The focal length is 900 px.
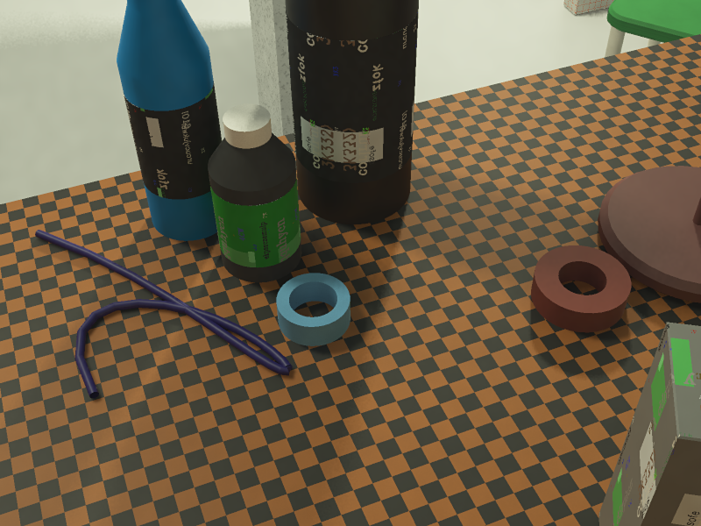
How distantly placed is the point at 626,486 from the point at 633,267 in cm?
22.4

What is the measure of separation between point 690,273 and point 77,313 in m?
0.416

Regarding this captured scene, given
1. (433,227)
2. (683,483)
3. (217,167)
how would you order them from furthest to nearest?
(433,227) > (217,167) > (683,483)

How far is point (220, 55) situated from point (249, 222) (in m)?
1.934

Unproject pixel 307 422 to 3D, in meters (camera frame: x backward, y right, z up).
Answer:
(-0.546, -0.026, -0.097)

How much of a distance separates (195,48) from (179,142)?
0.065 meters

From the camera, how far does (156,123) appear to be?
0.589 meters

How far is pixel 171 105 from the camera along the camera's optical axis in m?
0.580

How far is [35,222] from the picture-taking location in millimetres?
679

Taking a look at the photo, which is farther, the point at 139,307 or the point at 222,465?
the point at 139,307

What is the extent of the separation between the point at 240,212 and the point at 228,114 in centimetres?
6.4

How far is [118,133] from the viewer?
2183mm

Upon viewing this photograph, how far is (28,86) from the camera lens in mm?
2334

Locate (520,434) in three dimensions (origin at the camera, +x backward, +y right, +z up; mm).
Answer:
(-538, 101, -102)

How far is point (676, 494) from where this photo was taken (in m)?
0.371

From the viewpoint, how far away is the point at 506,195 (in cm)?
69.4

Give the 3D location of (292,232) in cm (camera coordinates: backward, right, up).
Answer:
(-61.6, -4.0, 2.1)

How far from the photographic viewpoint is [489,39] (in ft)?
8.105

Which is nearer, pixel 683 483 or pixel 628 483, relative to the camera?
pixel 683 483

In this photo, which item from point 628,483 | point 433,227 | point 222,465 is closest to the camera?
point 628,483

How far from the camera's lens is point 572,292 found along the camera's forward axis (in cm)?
59.5

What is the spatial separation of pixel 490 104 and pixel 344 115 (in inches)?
8.67

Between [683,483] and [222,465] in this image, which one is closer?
[683,483]
